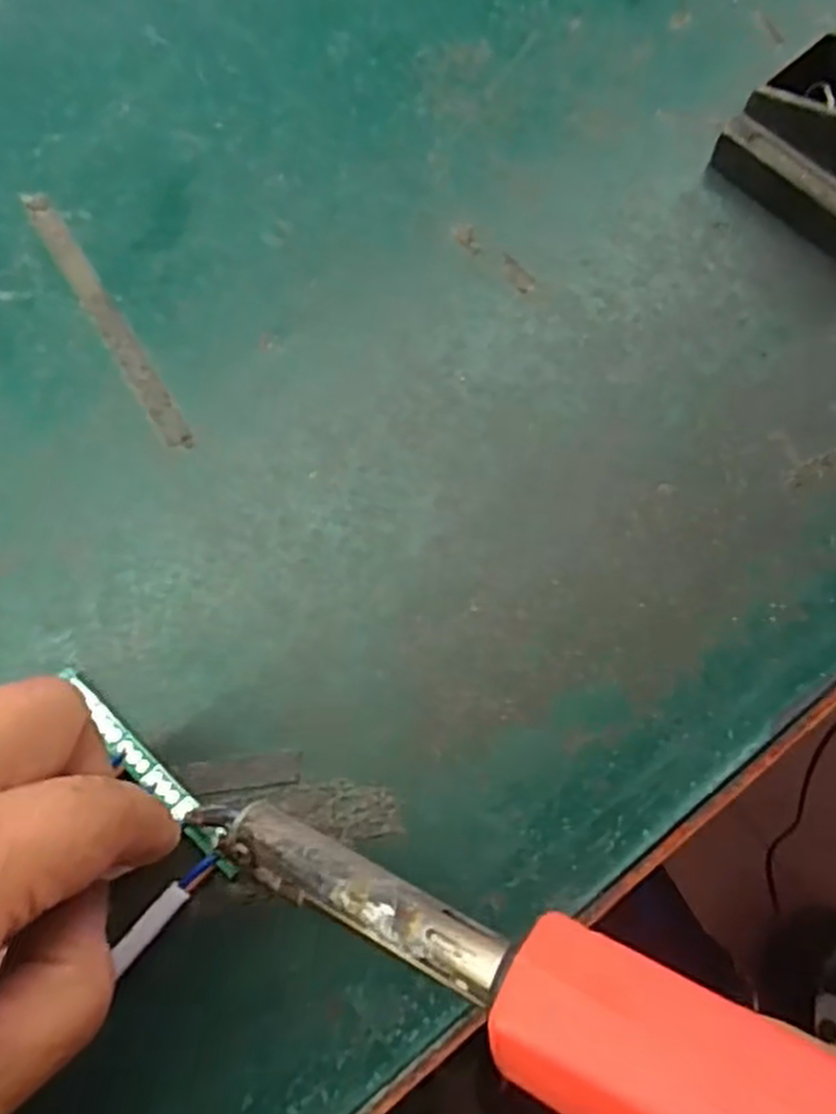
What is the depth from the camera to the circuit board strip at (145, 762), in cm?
22.3
